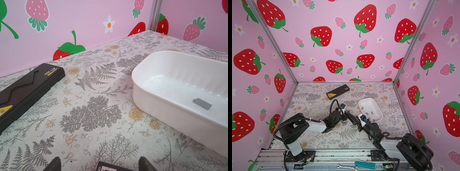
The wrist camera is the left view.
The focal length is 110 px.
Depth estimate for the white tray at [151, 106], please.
approx. 7.8 inches

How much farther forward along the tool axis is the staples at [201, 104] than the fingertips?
approx. 5.3 inches

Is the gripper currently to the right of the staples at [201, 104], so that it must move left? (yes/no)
no

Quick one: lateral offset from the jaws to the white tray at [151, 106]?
3.8 inches to the right

